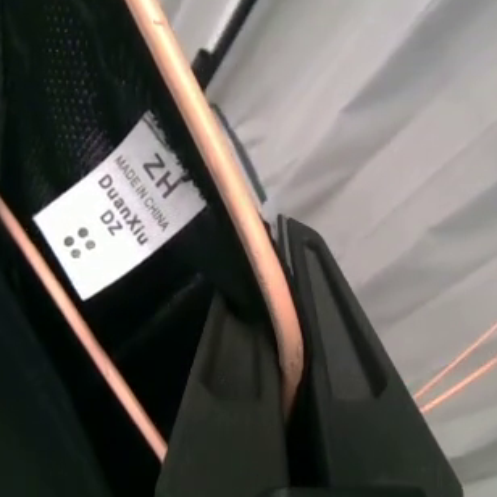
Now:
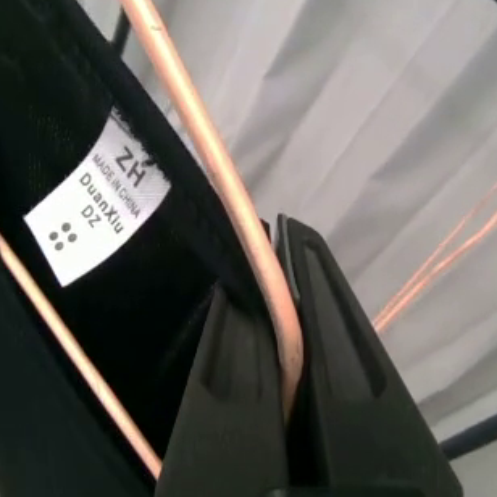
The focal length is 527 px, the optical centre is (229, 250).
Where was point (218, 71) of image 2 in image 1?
[298, 94]
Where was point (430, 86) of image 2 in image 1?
out of view
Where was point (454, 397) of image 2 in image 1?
[467, 469]
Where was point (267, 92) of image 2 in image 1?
[342, 124]
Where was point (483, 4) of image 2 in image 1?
out of view
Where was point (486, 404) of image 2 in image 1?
out of view
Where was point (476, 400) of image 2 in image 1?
[490, 478]
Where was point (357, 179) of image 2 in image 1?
[414, 228]
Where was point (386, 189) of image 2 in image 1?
[441, 244]
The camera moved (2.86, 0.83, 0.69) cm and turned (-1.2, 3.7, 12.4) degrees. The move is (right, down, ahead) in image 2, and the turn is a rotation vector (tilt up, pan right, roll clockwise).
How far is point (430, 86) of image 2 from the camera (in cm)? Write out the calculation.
Match in image 1: out of view, so can't triangulate
Depth by eye ≈ 116.0 cm
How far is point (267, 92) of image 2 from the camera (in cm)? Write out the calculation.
Match in image 1: (342, 124)
Lens distortion: small
Without the rotation = (342, 124) rotated by (1.2, -3.7, -12.4) degrees = (277, 96)
Parallax in x = 277 − 267 = 10 px
Pixels from centre = 277 − 229 = 48 px
Depth = (focal length × move right − pixels from centre × move ahead) / parallax = (527 × 2.86 − 48 × 0.69) / 10 = (1507.22 − 33.12) / 10 = 1474.1 / 10 = 147.4 cm
